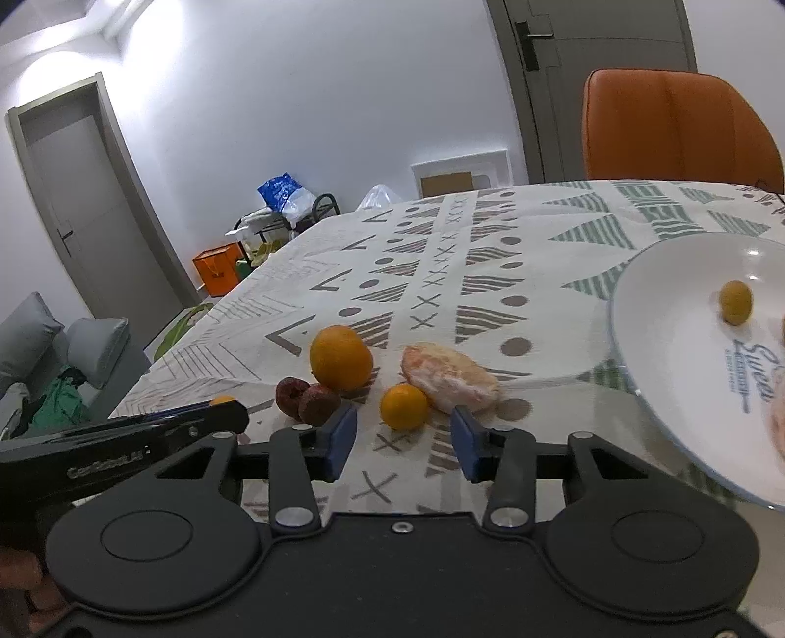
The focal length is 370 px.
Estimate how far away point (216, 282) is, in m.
2.336
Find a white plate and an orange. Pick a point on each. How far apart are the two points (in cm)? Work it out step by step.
White plate: pixel (688, 364), depth ≈ 15.1 cm
Orange: pixel (342, 362), depth ≈ 20.6 cm
Gap in the image plane ≈ 18.7 cm
Depth gap = 20.6 - 15.1 = 5.5 cm
Straight-line distance = sqrt(gap in the image plane^2 + depth gap^2) = sqrt(18.7^2 + 5.5^2) = 19.5 cm
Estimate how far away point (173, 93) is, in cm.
163.1
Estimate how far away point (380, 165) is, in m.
1.675
